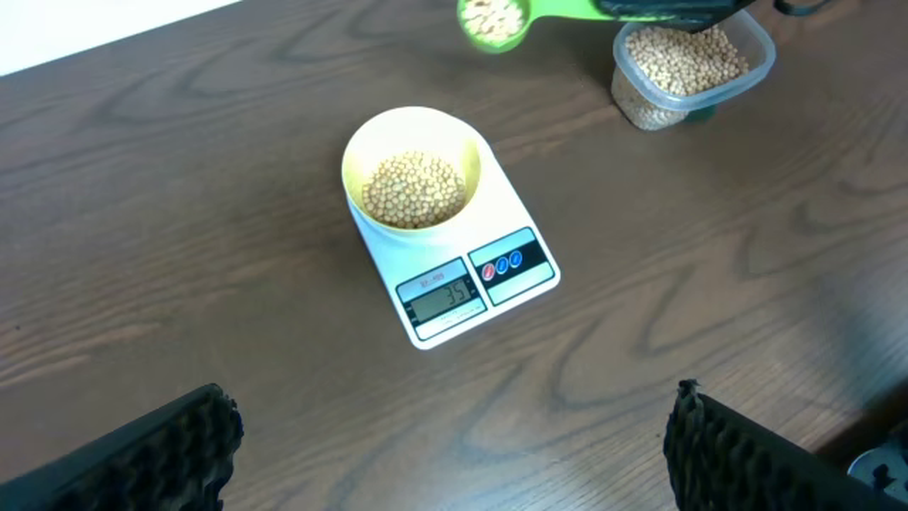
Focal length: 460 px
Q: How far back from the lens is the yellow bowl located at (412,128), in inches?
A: approx. 16.3 inches
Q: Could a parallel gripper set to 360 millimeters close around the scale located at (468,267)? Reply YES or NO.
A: YES
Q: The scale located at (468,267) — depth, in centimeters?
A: approx. 42.4 centimeters
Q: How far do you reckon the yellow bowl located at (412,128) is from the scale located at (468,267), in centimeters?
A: approx. 13.6 centimeters
